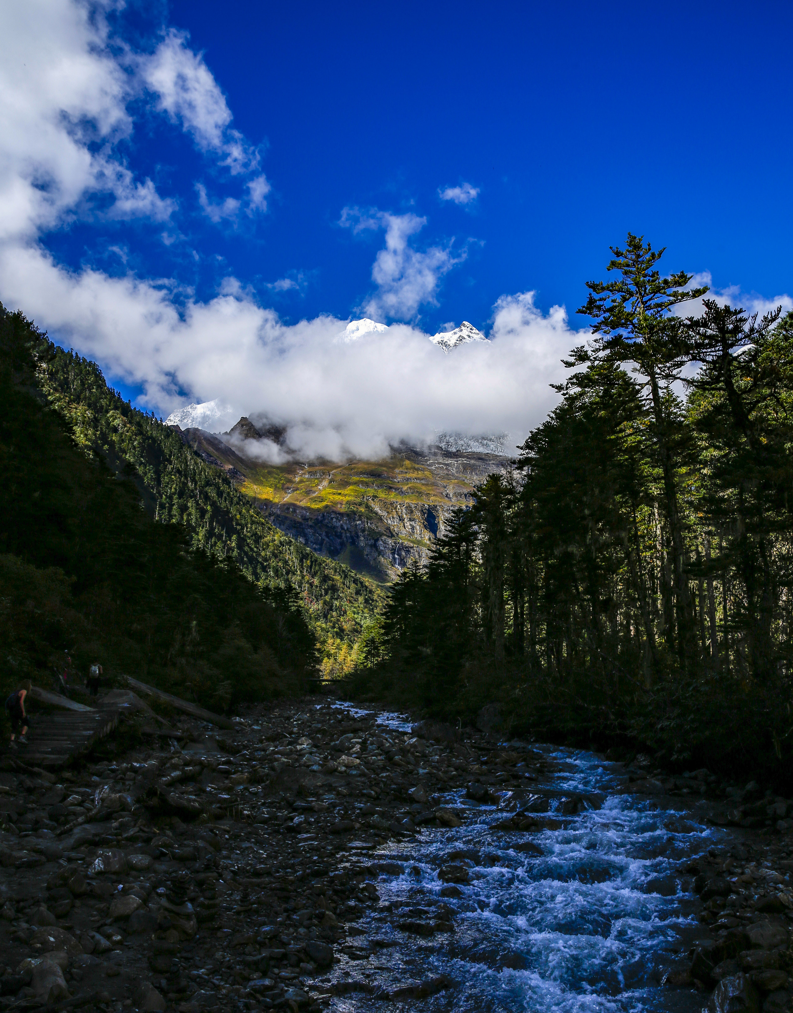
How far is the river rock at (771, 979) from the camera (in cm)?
584.0
